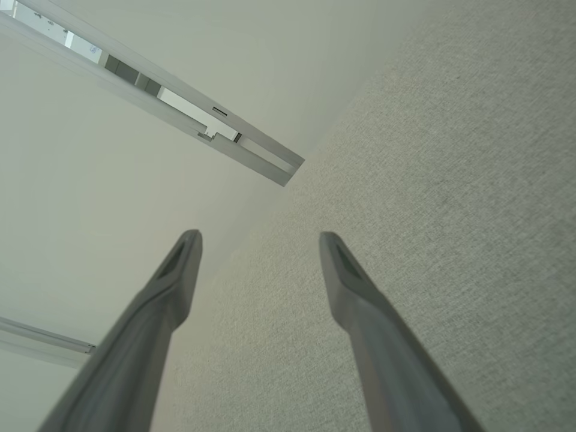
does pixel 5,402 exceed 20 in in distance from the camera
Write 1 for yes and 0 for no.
1
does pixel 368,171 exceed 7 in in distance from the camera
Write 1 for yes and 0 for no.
1
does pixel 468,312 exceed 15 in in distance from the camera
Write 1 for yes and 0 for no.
0
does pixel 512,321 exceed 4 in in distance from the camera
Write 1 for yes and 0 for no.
1
